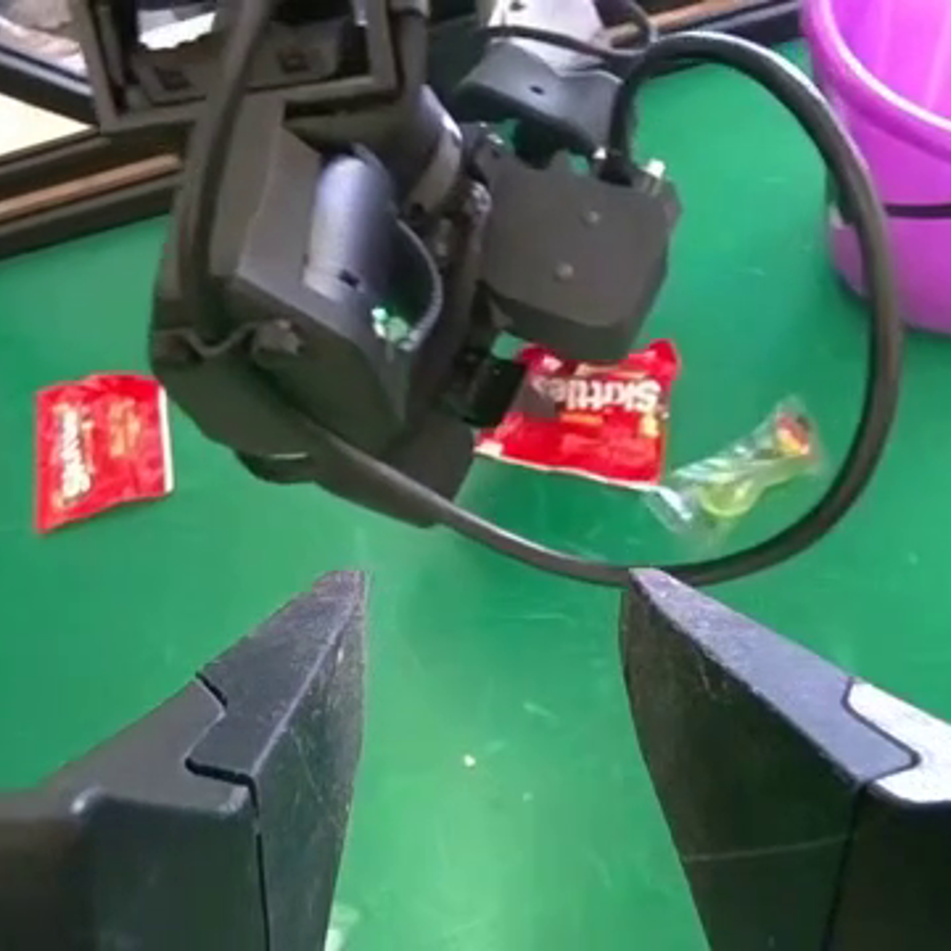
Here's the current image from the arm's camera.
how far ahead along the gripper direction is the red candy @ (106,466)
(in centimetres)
Still 31.2 centimetres.
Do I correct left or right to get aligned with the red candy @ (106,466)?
Pretty sure it's left.
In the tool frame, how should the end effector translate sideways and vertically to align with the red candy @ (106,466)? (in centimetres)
Shift 17.6 centimetres left and 9.5 centimetres down.
